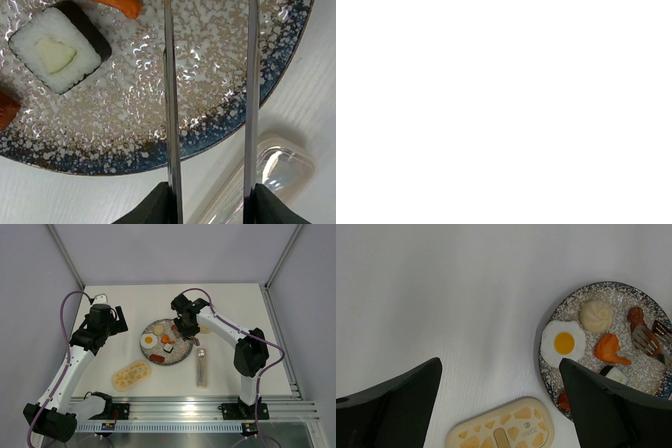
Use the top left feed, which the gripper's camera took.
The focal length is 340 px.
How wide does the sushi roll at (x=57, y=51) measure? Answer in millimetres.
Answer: I'd put it at 44mm.
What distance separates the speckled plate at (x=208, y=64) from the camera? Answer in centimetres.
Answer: About 21.9cm.
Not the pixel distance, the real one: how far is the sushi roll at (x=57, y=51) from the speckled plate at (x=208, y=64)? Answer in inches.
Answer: That's roughly 3.5in.
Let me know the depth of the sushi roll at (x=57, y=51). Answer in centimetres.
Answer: 18.9cm or so.
